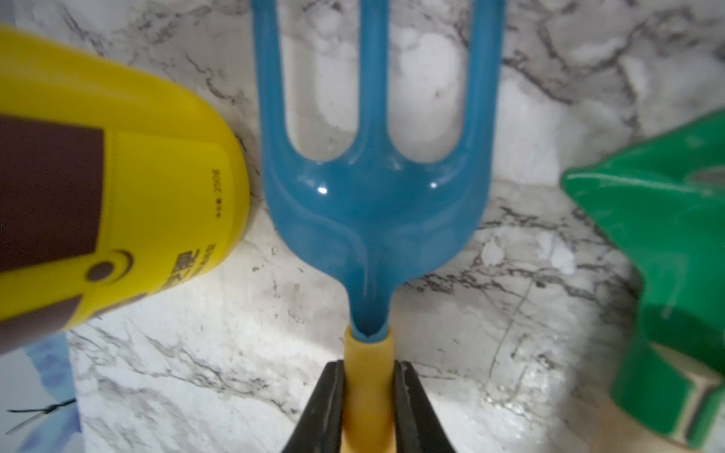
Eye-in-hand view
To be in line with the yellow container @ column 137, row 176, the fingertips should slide 6 centimetres to the left.
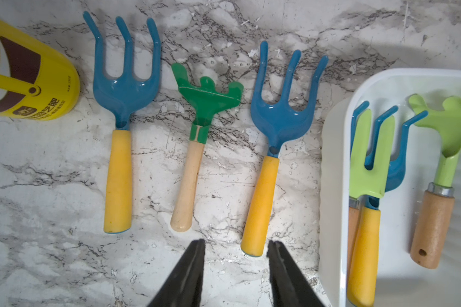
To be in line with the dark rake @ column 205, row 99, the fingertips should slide 3 centimetres to the left.
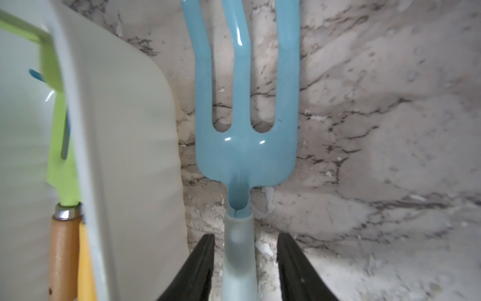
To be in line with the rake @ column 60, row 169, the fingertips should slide 15 centimetres to the left.
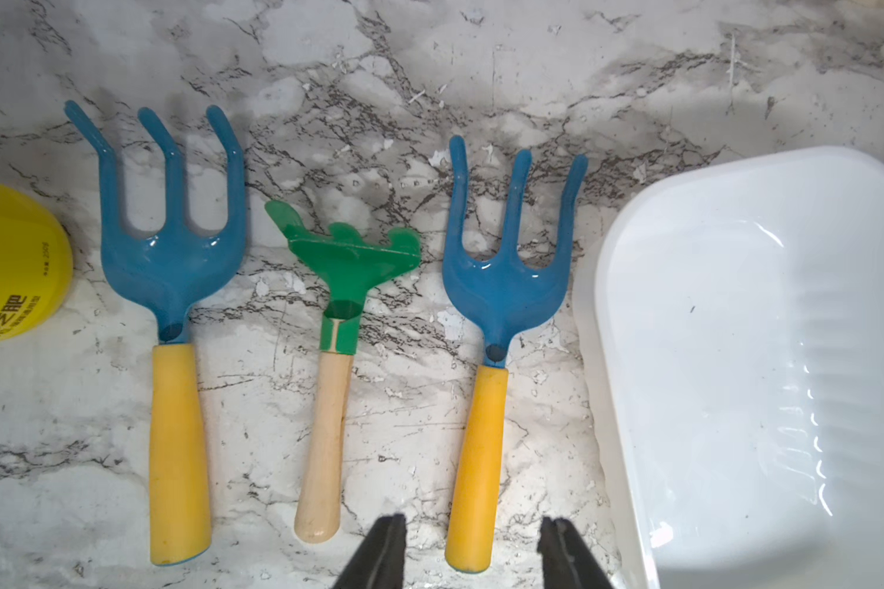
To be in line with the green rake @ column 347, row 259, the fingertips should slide 7 centimetres to the left.
